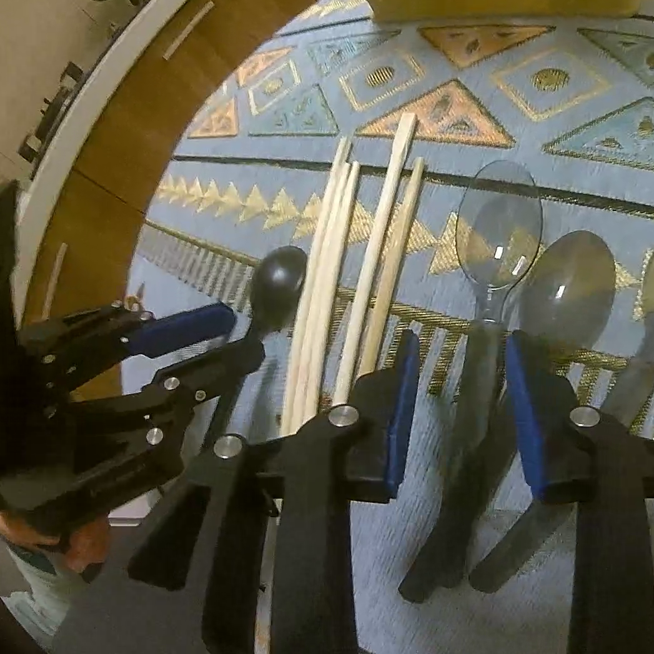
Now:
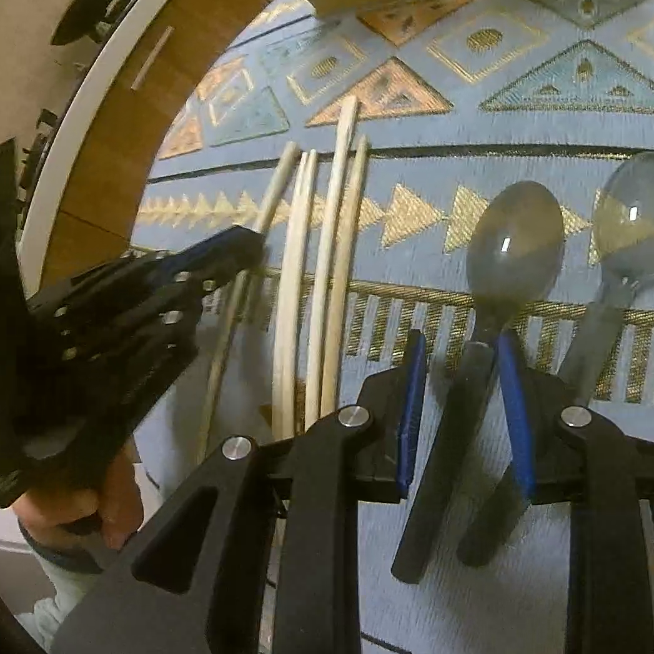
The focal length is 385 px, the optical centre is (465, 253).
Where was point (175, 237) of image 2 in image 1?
[198, 222]
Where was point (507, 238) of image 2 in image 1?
[562, 285]
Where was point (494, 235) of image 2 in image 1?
[549, 280]
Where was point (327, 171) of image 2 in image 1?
[375, 185]
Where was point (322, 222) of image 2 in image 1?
[367, 237]
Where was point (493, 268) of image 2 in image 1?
[544, 312]
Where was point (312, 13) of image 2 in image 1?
[369, 16]
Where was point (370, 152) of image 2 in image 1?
[425, 175]
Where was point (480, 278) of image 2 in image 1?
[531, 321]
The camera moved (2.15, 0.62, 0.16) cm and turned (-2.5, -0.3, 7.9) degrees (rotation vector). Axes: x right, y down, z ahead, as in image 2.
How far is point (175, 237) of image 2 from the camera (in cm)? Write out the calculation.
Same point in image 1: (198, 222)
Lens distortion: too large to triangulate
Depth ~ 21.8 cm
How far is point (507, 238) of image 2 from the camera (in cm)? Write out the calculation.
Same point in image 1: (562, 285)
Lens distortion: small
Without the rotation = (562, 285) rotated by (2.5, 0.3, -7.9) degrees = (566, 254)
Shift in x = 566 - 507 = 59 px
Pixels from centre = 566 - 465 = 101 px
Depth = (focal length * move right - pixels from centre * move ahead) / shift = (385 * 2.15 - 101 * 0.16) / 59 = (827.75 - 16.16) / 59 = 811.59 / 59 = 13.8 cm
